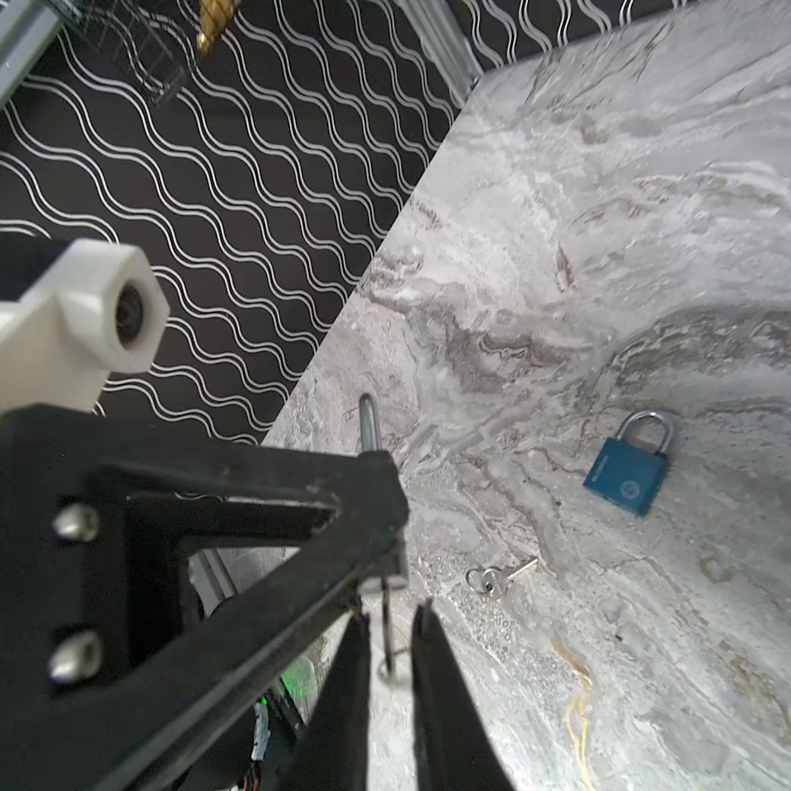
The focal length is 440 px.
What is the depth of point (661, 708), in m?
0.222
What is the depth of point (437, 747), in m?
0.061
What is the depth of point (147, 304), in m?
0.149
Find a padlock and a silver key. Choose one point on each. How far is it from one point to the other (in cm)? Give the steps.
Padlock: pixel (627, 473), depth ≈ 26.8 cm
Silver key: pixel (486, 581), depth ≈ 30.5 cm
Gap in the image plane ≈ 10.9 cm
Depth gap = 30.5 − 26.8 = 3.7 cm
Total distance = √(gap in the image plane² + depth gap²) = √(10.9² + 3.7²) = 11.5 cm
